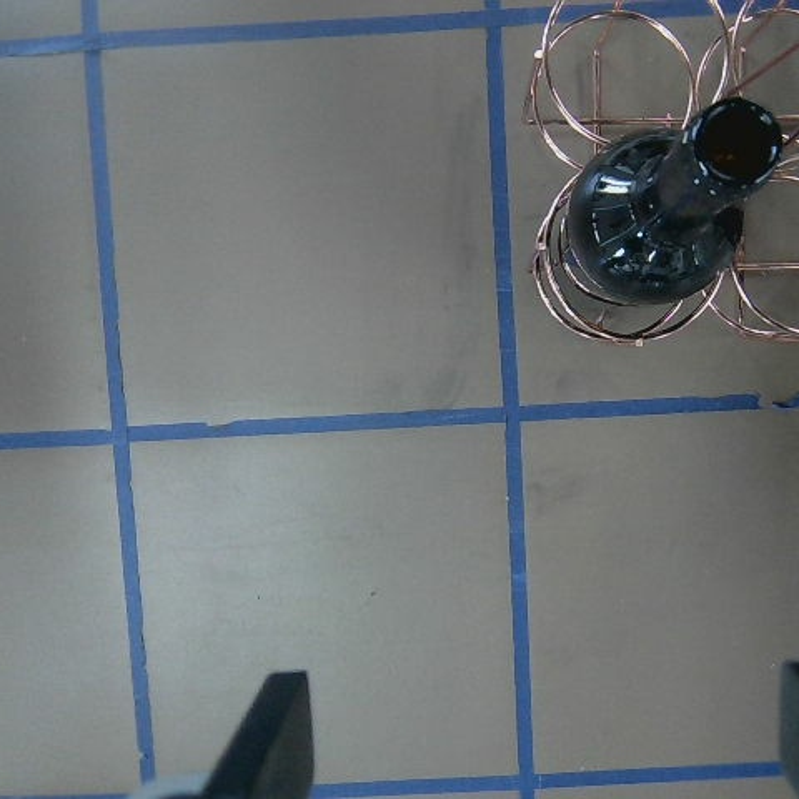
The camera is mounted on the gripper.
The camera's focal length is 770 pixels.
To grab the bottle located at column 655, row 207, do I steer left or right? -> right
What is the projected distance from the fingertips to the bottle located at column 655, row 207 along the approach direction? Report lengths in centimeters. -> about 12.5 cm
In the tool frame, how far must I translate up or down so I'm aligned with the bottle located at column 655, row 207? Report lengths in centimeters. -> 11.6 cm up
